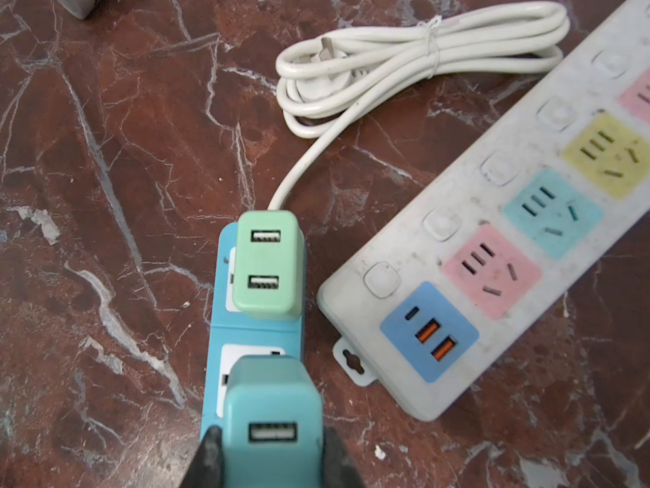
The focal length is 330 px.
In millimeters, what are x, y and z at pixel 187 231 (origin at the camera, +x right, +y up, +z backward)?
(-95, 8, -213)

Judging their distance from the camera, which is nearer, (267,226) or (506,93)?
(267,226)

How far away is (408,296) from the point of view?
175 mm

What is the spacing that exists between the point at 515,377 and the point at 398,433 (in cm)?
6.9

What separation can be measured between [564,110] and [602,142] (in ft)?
0.08

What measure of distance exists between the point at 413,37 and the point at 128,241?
0.22m

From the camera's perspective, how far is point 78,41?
0.838 ft

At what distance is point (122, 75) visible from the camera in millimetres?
246

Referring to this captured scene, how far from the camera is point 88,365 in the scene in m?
0.19

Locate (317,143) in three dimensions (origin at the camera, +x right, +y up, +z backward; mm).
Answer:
(-7, 59, -210)

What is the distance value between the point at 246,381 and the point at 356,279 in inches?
3.98

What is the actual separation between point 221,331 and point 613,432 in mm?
204

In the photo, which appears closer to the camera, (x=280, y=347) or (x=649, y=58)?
(x=280, y=347)

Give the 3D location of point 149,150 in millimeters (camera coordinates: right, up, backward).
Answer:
(-133, 66, -228)

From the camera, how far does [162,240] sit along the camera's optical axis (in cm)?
21.1

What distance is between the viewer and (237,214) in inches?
8.52

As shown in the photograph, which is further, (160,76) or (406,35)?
(160,76)

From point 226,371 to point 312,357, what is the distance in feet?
0.18

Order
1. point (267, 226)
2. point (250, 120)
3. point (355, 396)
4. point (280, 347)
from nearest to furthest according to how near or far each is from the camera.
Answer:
1. point (267, 226)
2. point (280, 347)
3. point (355, 396)
4. point (250, 120)

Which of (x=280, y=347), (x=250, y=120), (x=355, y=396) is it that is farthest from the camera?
(x=250, y=120)

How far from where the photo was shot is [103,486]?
170 millimetres

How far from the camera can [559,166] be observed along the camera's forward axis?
19.5 centimetres

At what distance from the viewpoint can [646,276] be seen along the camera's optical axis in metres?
0.21
